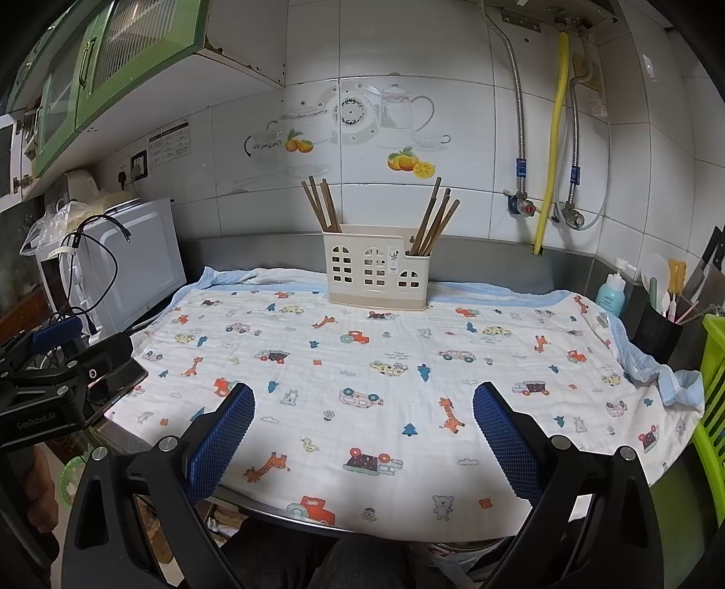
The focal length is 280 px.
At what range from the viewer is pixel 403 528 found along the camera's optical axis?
0.185m

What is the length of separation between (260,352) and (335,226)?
10.70 inches

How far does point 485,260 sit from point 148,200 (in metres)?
0.955

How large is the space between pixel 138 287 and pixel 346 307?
1.571 ft

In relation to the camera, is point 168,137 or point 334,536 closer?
point 334,536

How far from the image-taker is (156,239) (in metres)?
0.514

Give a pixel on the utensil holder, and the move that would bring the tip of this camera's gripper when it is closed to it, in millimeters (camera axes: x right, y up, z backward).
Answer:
[379,272], offset (30, 100, -367)

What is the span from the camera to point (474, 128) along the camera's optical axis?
1.514 feet

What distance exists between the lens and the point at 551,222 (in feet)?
1.712

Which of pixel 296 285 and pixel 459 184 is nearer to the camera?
pixel 459 184

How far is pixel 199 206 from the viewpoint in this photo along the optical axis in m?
0.624

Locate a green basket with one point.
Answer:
[716,385]

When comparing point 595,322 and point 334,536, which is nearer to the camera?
point 334,536

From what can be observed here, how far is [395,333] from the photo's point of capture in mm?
453

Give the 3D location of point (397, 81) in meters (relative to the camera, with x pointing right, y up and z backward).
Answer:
(0.074, 0.472, -0.435)

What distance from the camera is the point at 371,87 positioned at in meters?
0.448

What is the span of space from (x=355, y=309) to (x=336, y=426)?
26.6 centimetres

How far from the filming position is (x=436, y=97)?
441 millimetres

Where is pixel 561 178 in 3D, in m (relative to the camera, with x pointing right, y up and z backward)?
(0.448, 0.292, -0.456)
